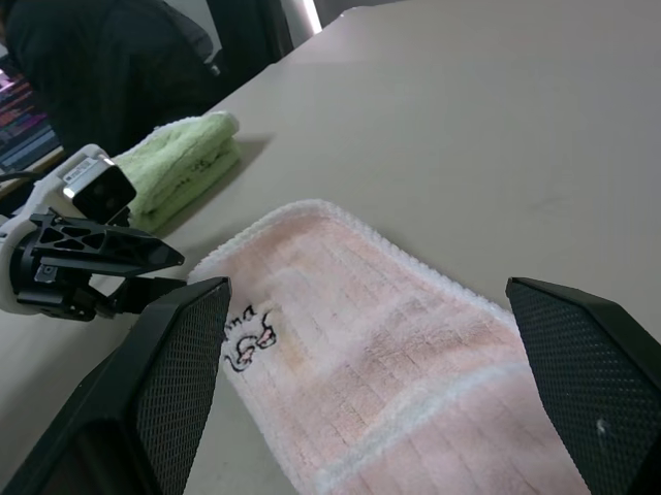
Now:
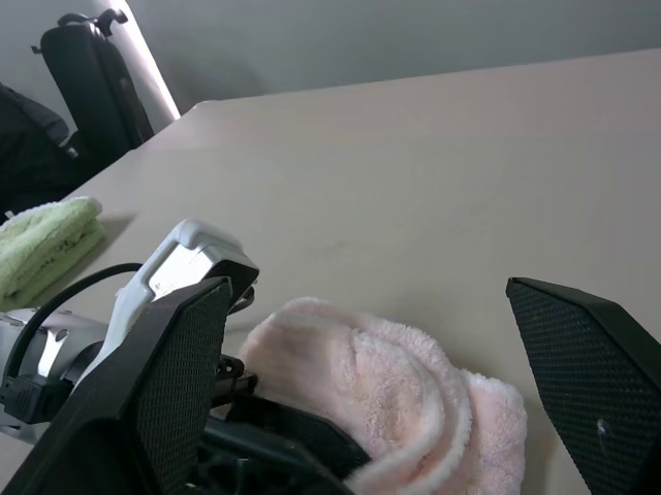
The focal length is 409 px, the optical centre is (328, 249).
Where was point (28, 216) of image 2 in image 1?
[168, 130]
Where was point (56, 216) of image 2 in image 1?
[193, 131]
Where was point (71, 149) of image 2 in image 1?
[214, 66]
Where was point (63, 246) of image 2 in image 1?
[199, 166]
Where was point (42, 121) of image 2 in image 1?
[191, 36]
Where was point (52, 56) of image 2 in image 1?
out of view
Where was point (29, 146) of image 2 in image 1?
[177, 62]
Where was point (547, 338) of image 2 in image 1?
on the gripper
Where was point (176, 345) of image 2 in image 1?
on the gripper
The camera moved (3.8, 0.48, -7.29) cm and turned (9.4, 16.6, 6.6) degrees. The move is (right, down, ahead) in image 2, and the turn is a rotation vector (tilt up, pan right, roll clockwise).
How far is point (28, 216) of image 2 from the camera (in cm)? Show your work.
Match in image 1: (168, 130)
Lens distortion: too large to triangulate
Depth by eye ≈ 47.6 cm
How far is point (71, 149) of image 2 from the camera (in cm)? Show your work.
Match in image 1: (214, 66)
Lens distortion: small
With the camera's turn undone = (214, 66) rotated by (-9.4, -16.6, -6.6) degrees = (63, 145)
Disparity in x = 63 - 71 = -8 px, too small to triangulate
Depth by eye ≈ 97.8 cm
